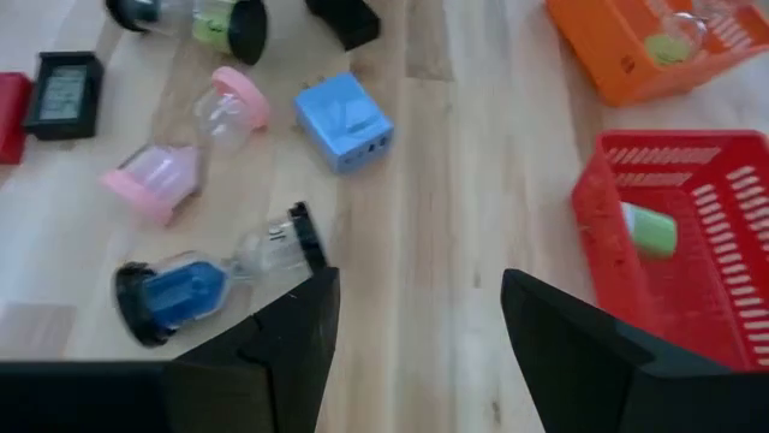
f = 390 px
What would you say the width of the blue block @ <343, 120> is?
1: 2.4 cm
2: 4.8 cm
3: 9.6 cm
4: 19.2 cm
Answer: 2
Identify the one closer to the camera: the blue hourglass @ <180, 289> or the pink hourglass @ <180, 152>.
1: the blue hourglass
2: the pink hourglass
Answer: 1
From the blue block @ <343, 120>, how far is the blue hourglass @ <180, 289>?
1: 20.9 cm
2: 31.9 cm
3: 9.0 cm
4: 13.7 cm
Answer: 4
